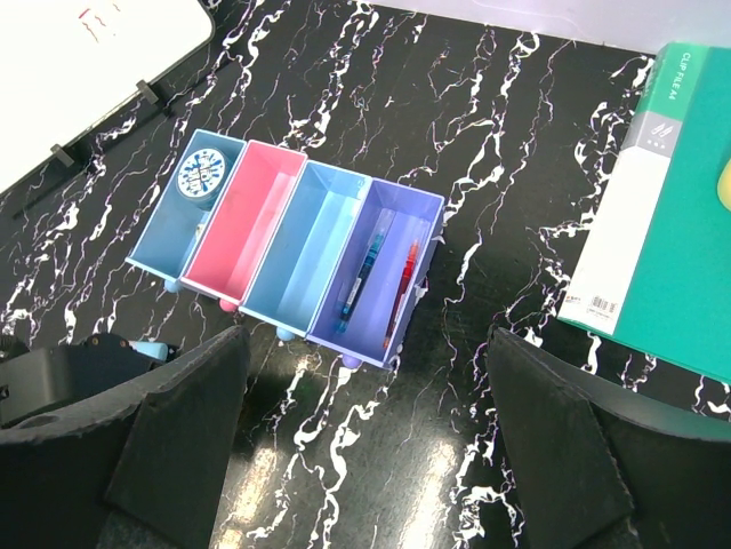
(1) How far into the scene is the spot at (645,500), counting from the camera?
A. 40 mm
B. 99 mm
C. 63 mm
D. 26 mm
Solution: C
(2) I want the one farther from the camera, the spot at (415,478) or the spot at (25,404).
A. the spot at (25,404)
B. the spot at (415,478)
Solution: B
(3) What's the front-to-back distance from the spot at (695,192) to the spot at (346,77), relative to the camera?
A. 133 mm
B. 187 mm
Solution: A
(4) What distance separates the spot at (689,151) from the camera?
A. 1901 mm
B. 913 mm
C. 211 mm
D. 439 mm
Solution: D
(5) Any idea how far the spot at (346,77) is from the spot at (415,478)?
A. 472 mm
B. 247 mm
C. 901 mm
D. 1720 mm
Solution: A
